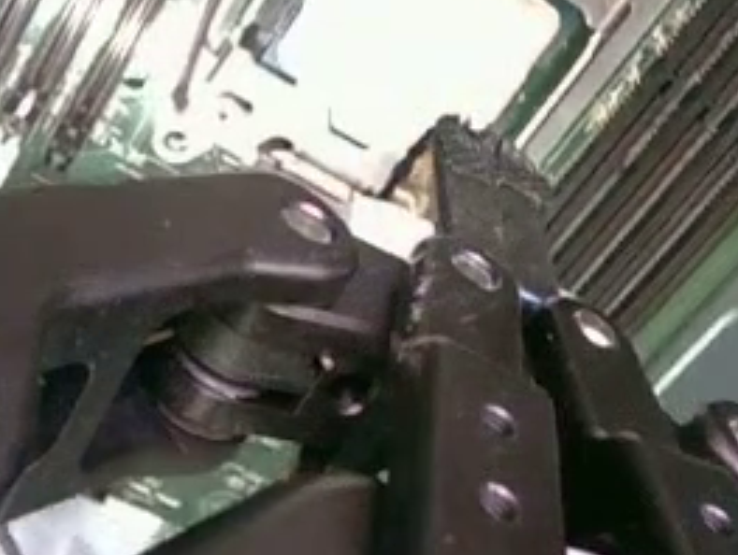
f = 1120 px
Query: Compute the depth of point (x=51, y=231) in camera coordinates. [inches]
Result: 3.6
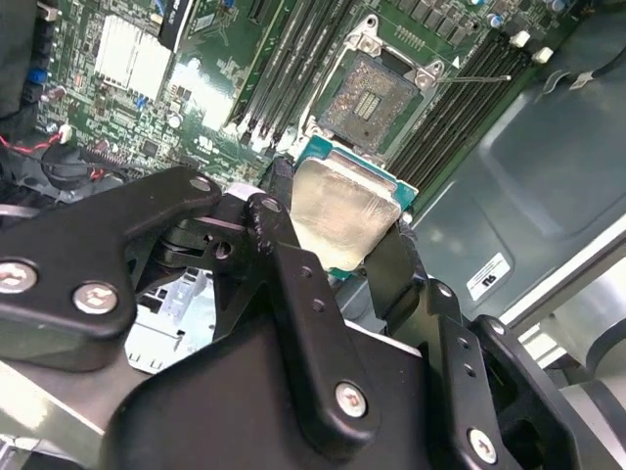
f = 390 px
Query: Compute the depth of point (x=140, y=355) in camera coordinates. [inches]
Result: 12.9
